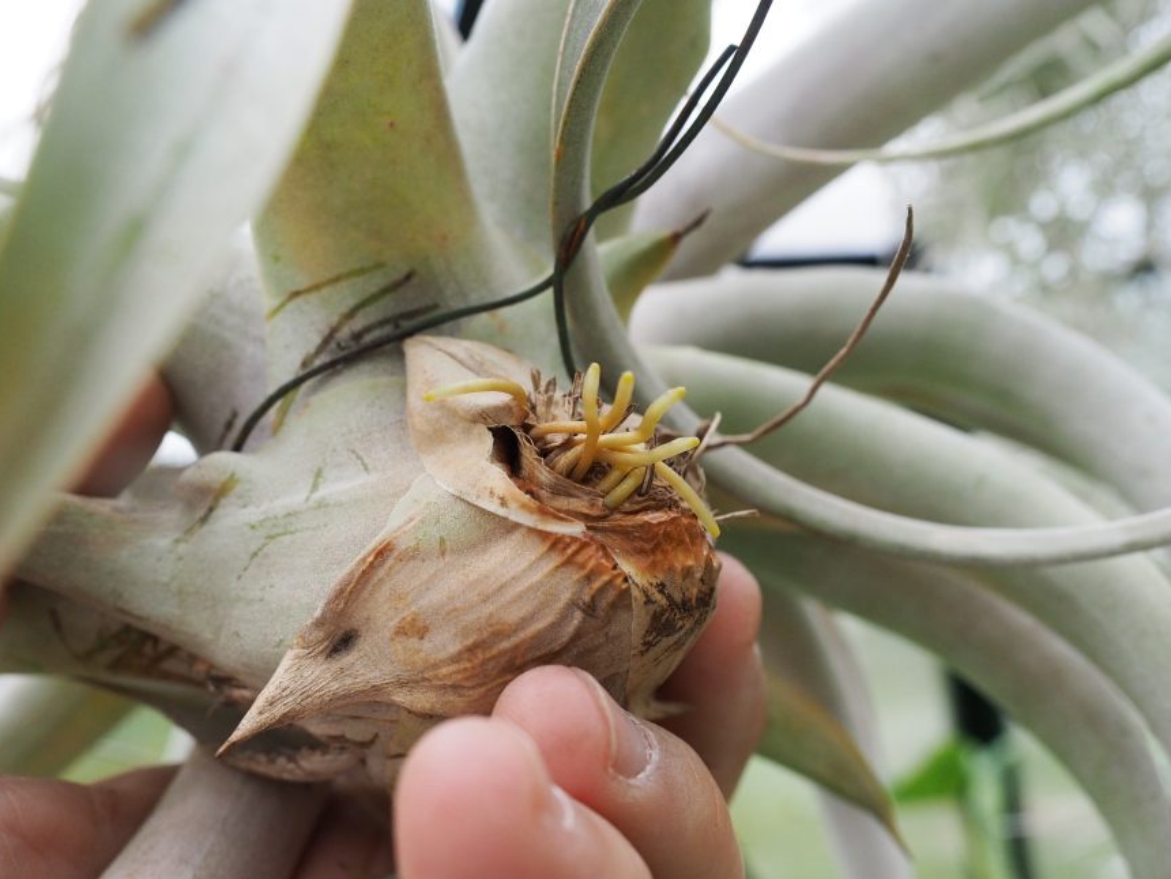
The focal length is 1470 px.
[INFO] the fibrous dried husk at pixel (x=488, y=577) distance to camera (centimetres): 14
